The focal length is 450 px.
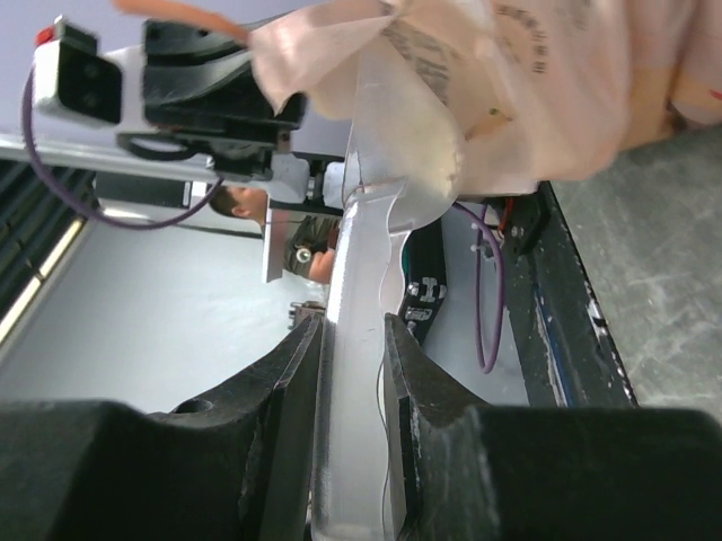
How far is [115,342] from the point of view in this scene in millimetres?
2789

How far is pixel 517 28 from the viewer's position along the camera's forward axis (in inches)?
7.18

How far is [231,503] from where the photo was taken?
0.06m

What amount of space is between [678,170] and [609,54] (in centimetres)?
10.4

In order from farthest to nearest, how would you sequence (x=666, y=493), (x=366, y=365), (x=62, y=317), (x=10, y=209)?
(x=62, y=317) > (x=10, y=209) > (x=366, y=365) > (x=666, y=493)

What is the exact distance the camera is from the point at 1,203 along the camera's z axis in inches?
103.59

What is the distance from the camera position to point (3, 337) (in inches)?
102.23

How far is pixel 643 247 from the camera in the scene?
0.900ft

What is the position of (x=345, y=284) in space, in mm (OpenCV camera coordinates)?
(-8, 6, 154)

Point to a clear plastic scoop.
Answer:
(359, 293)

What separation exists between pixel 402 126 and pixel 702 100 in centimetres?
14.3

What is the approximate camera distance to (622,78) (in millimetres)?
189

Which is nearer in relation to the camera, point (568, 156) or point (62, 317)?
point (568, 156)

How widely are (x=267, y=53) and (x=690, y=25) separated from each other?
0.629 feet

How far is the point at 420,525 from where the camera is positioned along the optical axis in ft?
0.22

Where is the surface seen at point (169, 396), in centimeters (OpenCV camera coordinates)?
(-119.0, 76.4, 262.5)

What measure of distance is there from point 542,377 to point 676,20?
26.8cm

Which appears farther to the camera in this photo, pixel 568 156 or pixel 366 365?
pixel 568 156
